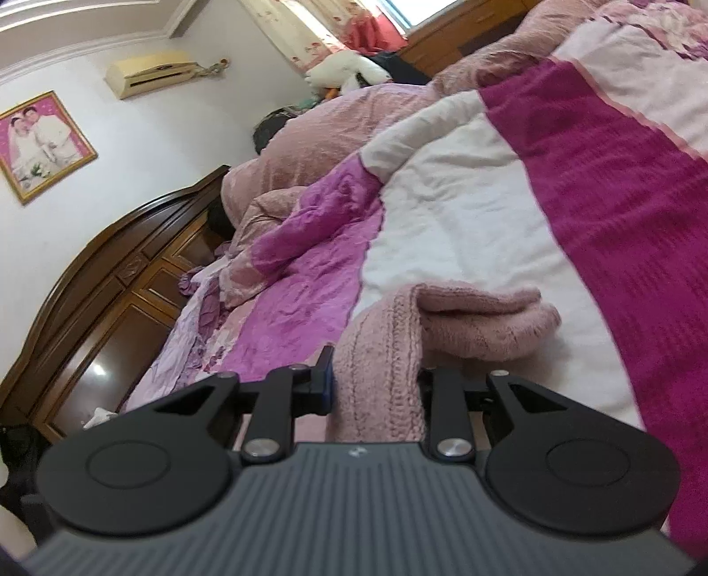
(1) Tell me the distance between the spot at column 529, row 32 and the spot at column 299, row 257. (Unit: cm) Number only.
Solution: 78.0
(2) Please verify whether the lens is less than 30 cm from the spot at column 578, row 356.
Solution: Yes.
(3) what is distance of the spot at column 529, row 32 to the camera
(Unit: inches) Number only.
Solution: 21.2
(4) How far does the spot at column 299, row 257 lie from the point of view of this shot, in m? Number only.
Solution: 0.758
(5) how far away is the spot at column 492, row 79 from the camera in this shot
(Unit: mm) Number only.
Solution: 554
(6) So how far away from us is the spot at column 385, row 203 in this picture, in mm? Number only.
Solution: 652
